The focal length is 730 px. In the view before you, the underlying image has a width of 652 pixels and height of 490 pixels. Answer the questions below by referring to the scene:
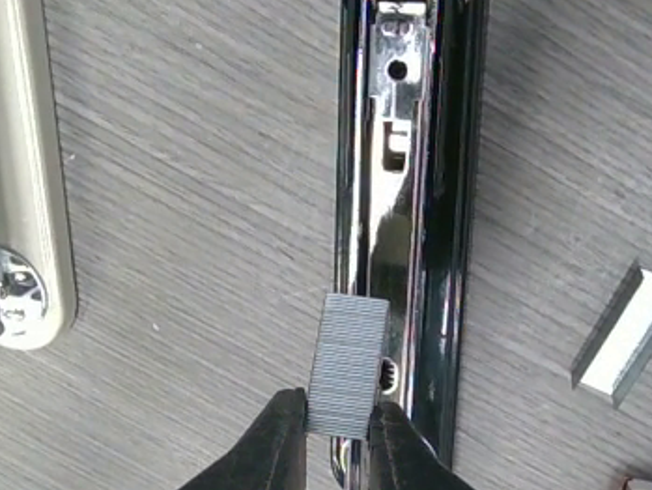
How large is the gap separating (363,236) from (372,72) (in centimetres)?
3.1

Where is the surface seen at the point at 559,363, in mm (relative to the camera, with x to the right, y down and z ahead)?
(63, 32, 194)

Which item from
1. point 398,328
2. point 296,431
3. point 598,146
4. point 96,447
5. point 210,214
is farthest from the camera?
point 96,447

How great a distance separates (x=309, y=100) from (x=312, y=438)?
0.101 meters

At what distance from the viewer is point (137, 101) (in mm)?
196

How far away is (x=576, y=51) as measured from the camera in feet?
0.548

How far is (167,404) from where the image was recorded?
229mm

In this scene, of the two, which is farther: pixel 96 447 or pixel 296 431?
pixel 96 447

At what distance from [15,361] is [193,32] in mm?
124

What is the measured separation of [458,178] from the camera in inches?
5.86

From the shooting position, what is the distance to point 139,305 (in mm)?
218

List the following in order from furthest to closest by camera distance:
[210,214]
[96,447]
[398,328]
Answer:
[96,447], [210,214], [398,328]

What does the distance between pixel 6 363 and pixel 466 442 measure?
149 millimetres

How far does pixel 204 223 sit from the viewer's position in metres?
0.204

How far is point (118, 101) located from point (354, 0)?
8.3 centimetres

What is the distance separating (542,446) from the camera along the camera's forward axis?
0.668 feet

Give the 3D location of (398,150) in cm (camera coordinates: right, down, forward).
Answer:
(1.4, -1.8, 14.2)

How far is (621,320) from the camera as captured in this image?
0.602 feet

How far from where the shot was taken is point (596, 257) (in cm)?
18.1

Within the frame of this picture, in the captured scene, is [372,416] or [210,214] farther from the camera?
[210,214]

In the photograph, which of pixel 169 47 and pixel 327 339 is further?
pixel 169 47

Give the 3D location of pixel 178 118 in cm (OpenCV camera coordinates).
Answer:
(-3.8, -3.2, 19.5)

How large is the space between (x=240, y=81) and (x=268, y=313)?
0.209 ft
